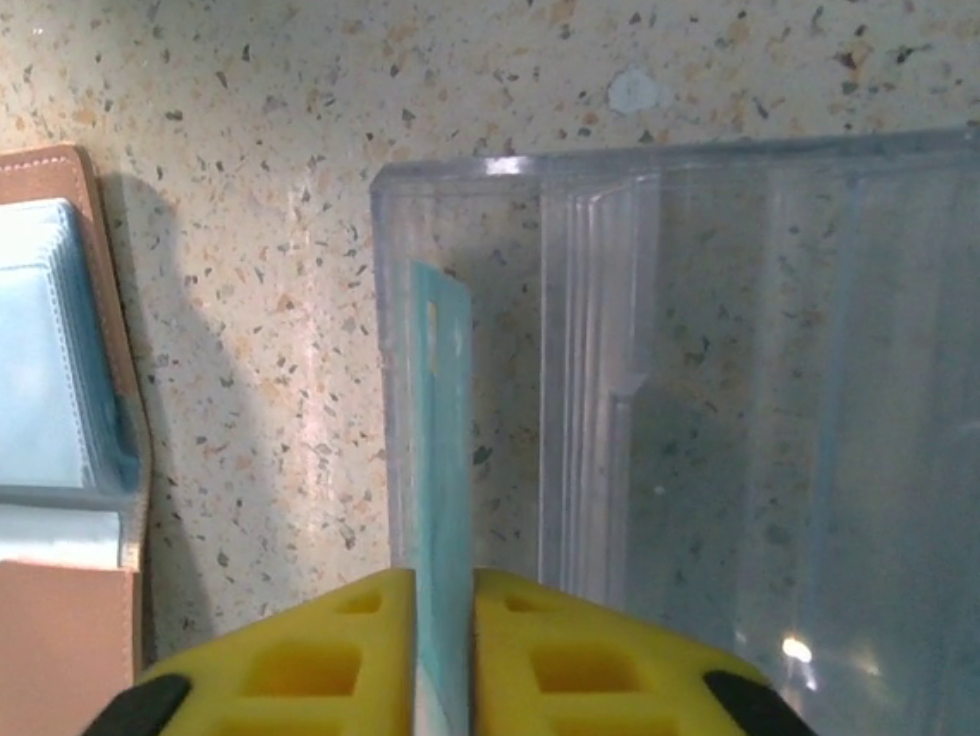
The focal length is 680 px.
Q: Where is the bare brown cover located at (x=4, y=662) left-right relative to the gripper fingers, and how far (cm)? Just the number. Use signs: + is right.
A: -11
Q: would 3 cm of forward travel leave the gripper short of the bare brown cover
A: Yes.
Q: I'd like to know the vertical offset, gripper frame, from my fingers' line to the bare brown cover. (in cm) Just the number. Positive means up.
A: -8
